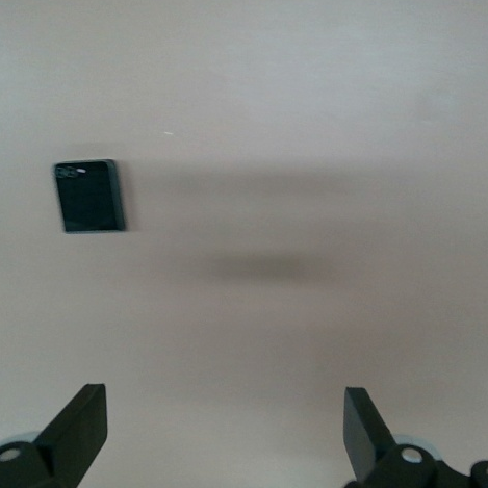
The gripper's remaining advance to be level with the small phone at 87,183 is 29.8 cm.
The TCP must translate sideways to align with the small phone at 87,183, by 17.5 cm to the left.
